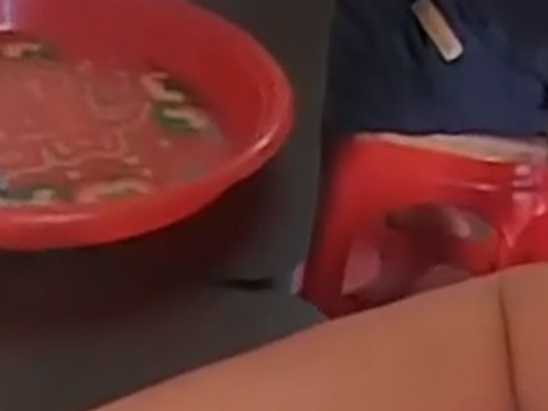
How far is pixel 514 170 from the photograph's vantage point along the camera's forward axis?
129.0cm

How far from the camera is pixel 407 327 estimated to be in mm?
344

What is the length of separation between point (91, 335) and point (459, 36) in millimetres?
771

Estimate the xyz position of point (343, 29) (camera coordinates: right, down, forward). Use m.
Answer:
(0.065, -0.164, 1.123)

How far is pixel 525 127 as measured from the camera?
4.125ft

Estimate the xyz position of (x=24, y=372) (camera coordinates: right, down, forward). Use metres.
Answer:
(-0.101, 0.067, 0.483)

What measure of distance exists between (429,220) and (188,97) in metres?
1.046

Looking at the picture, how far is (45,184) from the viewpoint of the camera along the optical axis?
498mm

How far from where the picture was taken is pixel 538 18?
114.4cm

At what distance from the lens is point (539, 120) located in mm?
1254

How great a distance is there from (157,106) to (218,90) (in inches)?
1.43

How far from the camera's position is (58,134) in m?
0.547

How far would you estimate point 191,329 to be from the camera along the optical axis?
47.6cm

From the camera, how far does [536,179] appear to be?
4.250 feet

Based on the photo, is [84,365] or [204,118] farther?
[204,118]

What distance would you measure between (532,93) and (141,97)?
0.723 metres

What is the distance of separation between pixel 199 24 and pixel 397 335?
29.9cm

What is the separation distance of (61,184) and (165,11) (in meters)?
0.143

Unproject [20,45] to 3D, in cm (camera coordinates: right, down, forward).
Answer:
(-12.5, -7.9, 59.3)
